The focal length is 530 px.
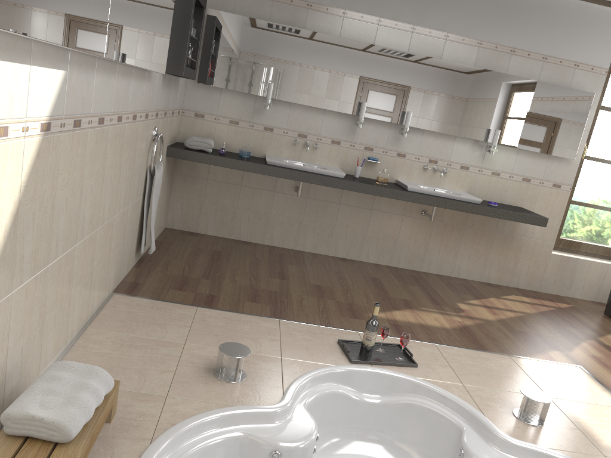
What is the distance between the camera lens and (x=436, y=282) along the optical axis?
475 cm

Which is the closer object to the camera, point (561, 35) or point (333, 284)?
point (333, 284)

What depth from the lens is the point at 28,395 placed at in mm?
1666

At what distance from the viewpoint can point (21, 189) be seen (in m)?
1.66

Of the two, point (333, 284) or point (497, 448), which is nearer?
point (497, 448)

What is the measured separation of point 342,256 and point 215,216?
48.2 inches

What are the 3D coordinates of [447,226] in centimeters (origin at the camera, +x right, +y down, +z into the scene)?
(133, -3, 495)

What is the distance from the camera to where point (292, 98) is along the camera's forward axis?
4509 millimetres

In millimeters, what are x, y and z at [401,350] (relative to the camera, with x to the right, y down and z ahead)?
(563, 718, 3113)

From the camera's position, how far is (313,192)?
189 inches

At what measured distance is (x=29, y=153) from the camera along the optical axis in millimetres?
1672

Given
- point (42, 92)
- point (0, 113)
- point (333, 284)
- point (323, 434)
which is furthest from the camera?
point (333, 284)

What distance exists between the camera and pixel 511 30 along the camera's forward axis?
459 cm

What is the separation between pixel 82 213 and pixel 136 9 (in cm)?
92

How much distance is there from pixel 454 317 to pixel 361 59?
7.40ft

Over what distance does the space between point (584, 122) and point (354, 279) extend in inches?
99.5

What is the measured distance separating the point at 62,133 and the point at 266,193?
2.89 metres

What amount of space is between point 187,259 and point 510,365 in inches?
93.3

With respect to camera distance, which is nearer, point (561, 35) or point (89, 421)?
point (89, 421)

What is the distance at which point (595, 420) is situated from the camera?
9.07 feet

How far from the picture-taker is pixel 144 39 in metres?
2.52

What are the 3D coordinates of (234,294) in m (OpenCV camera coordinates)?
(-0.47, 0.43, 3.49)

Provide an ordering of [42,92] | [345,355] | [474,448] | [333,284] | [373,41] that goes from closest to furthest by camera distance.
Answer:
1. [42,92]
2. [474,448]
3. [345,355]
4. [333,284]
5. [373,41]
